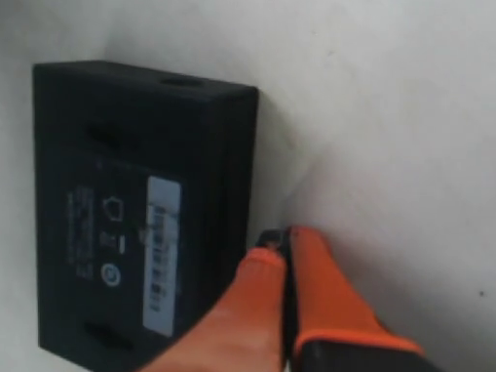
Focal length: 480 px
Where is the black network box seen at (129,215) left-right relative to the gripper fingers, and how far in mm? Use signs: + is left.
37
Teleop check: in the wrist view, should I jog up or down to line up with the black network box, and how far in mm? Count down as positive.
-16
